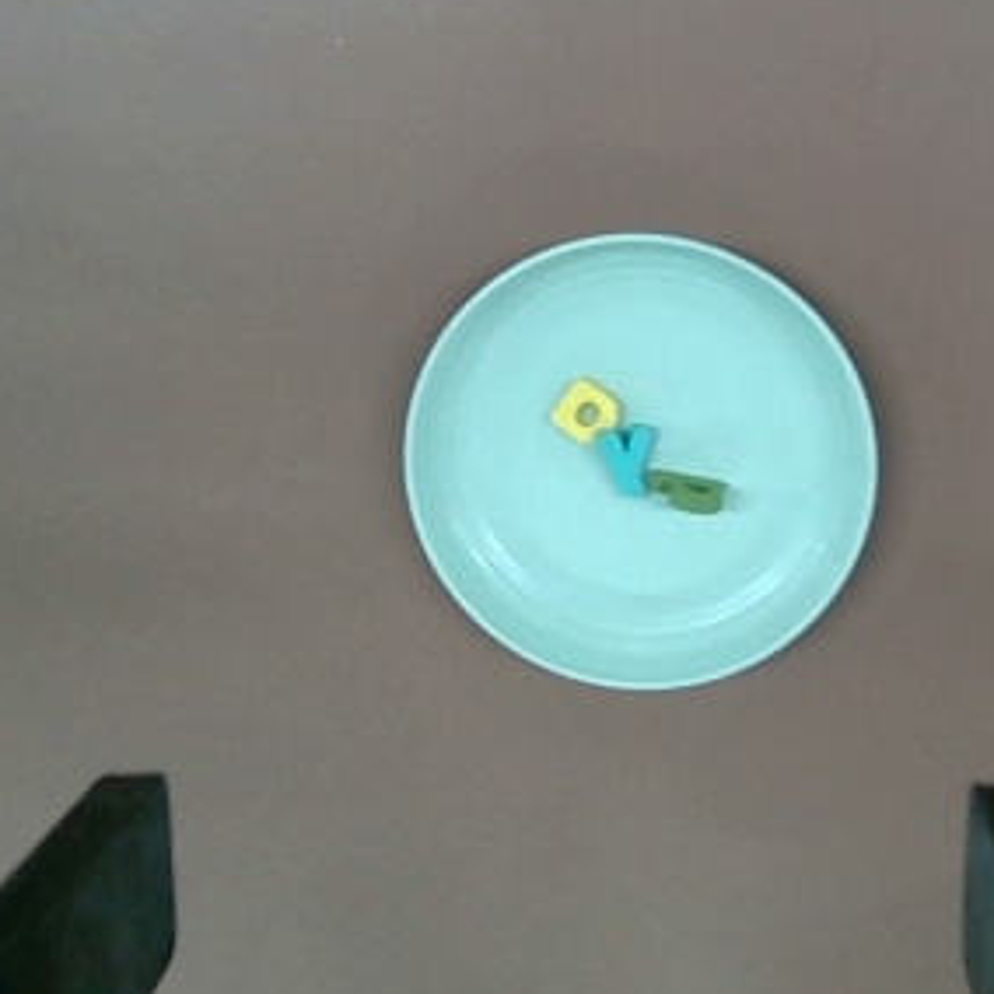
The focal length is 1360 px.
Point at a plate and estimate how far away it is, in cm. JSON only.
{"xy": [617, 593], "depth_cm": 60.3}
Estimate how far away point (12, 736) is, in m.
0.65
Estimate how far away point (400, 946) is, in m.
0.65
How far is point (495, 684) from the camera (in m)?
0.62
